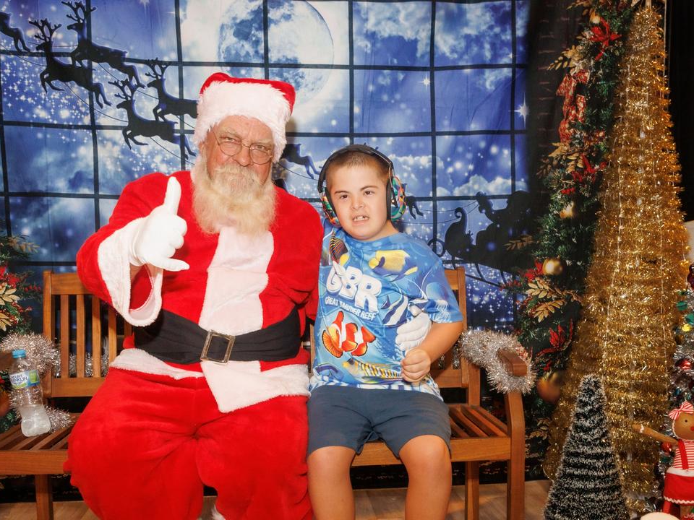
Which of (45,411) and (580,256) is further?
(580,256)

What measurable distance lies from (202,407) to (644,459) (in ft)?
7.28

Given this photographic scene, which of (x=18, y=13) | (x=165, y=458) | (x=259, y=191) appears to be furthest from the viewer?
(x=18, y=13)

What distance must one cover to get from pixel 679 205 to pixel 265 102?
2126 millimetres

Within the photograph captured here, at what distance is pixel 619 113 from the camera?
3.13m

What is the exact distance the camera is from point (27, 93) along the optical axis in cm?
292

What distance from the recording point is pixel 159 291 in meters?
2.00

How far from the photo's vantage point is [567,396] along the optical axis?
10.4 ft

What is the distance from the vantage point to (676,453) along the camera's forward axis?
8.21 feet

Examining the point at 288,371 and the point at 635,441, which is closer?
the point at 288,371

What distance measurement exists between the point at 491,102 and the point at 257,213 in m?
1.50

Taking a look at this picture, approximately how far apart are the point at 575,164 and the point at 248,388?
83.8 inches

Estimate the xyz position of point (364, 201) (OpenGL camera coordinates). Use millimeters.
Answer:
(68, 223, -2327)

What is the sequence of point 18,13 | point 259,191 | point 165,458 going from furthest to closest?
point 18,13 → point 259,191 → point 165,458

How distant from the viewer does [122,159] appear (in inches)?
118

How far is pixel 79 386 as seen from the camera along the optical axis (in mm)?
2733

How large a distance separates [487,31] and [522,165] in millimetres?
711

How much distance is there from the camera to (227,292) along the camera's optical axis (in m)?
2.30

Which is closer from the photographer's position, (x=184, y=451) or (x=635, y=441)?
(x=184, y=451)

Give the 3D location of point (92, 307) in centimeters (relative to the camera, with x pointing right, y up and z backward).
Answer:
(-119, -22, -282)

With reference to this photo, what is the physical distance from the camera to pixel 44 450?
220 centimetres

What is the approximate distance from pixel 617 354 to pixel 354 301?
4.96 feet

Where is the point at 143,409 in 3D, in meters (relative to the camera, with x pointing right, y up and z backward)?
(-0.70, -0.51, -2.07)
